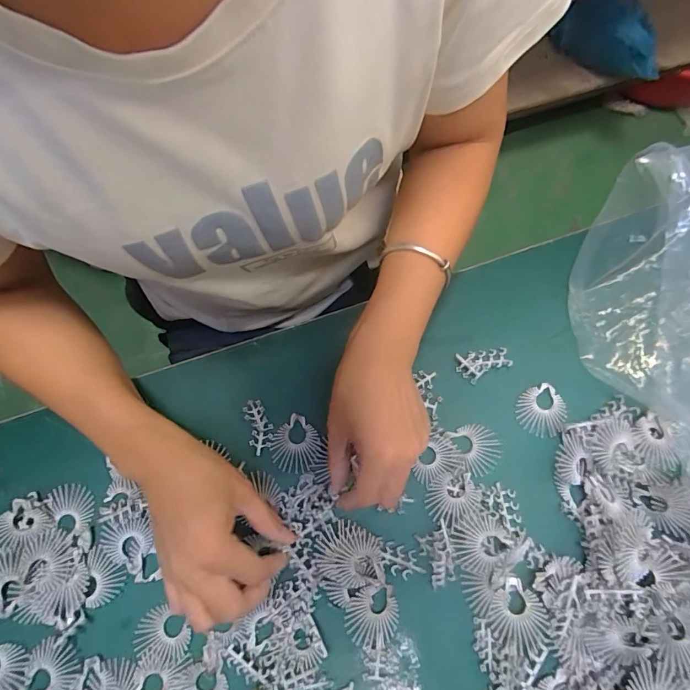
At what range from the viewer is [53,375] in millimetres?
299

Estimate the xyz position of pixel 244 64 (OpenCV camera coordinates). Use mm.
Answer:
(-44, -122, 180)

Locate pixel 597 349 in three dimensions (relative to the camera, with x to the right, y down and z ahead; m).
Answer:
(0.219, 0.004, 0.357)

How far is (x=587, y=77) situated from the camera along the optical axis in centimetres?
102.9

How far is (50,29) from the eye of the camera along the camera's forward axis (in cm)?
15.6

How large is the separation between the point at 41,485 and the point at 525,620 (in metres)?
0.382

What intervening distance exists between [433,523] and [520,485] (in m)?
0.076

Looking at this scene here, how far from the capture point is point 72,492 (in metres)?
0.331

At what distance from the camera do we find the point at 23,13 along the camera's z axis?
5.95 inches

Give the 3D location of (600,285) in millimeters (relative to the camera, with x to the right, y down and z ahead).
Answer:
(229, -53, 369)

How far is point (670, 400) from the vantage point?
0.344 meters

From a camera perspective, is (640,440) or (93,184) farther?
(640,440)

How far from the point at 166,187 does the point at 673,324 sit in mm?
413

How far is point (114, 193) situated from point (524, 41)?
0.264 meters

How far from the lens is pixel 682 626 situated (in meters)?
0.266

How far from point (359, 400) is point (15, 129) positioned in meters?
0.222

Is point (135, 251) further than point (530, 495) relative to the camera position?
No

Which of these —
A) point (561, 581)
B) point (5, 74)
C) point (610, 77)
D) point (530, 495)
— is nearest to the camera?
point (5, 74)

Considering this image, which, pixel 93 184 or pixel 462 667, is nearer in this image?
pixel 93 184

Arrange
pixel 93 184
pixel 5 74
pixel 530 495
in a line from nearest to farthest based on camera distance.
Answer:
1. pixel 5 74
2. pixel 93 184
3. pixel 530 495

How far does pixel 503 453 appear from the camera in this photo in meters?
0.336

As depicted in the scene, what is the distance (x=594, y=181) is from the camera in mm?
1182

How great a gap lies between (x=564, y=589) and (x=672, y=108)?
1523 millimetres
